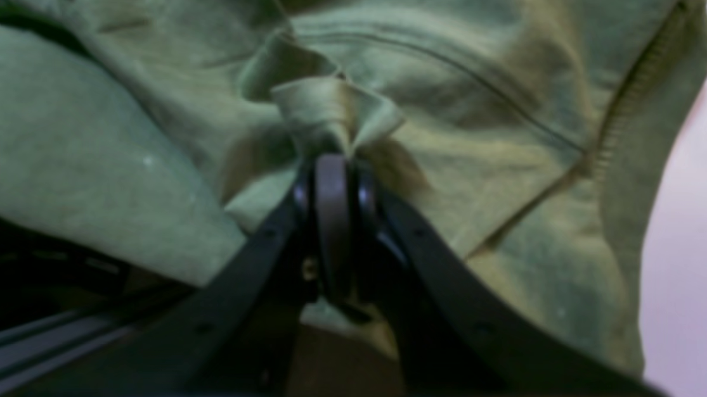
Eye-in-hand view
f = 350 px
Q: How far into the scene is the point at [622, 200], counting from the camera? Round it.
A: Somewhere near 14 centimetres.
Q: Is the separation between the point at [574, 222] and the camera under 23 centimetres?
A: Yes
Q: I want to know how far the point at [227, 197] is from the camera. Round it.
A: Somewhere near 13 centimetres.
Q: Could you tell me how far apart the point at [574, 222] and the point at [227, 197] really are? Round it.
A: Best guess: 13 centimetres.
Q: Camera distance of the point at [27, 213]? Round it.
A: It's roughly 14 centimetres from the lens.
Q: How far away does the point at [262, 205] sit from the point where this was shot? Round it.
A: The point at [262, 205] sits about 12 centimetres away.
